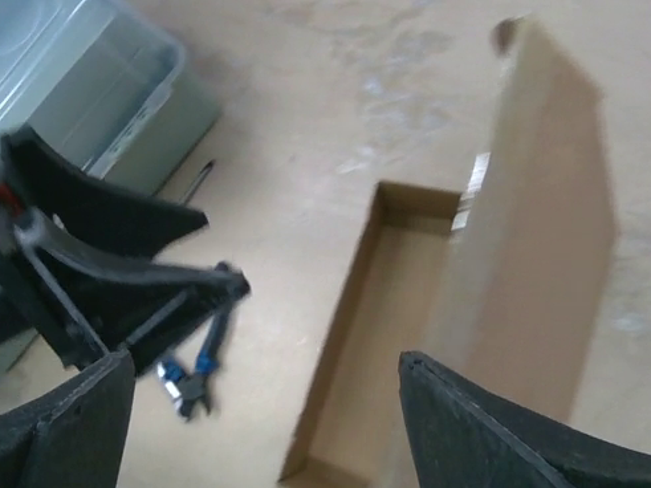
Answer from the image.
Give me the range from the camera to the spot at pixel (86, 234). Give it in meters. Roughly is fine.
Estimated at 0.32 meters.
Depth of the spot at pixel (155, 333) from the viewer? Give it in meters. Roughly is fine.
About 0.28 meters from the camera.
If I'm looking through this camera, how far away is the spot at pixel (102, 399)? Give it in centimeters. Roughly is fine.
The camera is 11 centimeters from the spot at pixel (102, 399).
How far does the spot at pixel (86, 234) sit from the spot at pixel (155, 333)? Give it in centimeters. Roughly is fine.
Just about 8 centimeters.
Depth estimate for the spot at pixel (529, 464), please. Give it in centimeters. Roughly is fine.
I'd say 7 centimeters.
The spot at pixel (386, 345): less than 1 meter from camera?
Yes.
